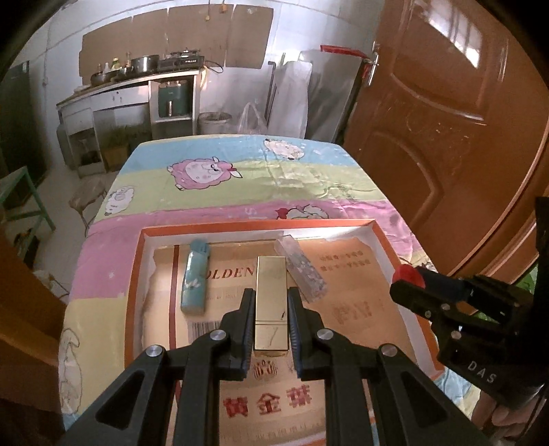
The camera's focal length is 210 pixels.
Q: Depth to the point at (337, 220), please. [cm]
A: ~25.8 cm.
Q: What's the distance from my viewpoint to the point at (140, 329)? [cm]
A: ~15.4 cm.
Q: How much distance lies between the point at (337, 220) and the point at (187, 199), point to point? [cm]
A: ~21.1 cm.
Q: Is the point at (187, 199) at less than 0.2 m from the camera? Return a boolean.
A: False
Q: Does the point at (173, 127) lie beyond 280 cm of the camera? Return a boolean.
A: False
